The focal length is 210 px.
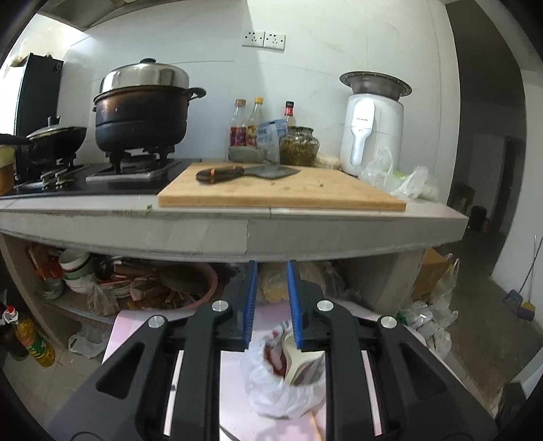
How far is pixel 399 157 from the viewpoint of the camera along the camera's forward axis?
637 millimetres

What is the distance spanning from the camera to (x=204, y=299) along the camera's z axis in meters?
0.52

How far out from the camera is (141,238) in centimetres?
27.3

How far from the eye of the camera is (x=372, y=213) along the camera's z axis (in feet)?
1.09

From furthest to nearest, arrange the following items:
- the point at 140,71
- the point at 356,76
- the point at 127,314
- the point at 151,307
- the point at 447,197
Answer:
1. the point at 447,197
2. the point at 356,76
3. the point at 151,307
4. the point at 127,314
5. the point at 140,71

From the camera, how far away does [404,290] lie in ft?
1.70

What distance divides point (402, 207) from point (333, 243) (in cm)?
17.2

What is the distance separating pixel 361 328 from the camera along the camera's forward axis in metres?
0.07

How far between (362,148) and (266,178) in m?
0.37

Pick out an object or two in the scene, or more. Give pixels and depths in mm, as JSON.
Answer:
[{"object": "cluttered counter", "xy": [237, 230], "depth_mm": 295}]

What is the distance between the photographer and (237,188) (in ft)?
1.05

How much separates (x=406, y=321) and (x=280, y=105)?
39.17 inches

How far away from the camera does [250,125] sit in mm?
708

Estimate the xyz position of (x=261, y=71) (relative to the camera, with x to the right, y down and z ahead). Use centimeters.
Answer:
(-4.4, -57.3, 68.3)

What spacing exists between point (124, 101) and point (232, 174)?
313 millimetres

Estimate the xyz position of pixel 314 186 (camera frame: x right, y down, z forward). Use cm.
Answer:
(7.8, -5.6, 38.7)

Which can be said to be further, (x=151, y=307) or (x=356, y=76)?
(x=356, y=76)

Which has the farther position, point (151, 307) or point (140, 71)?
point (151, 307)
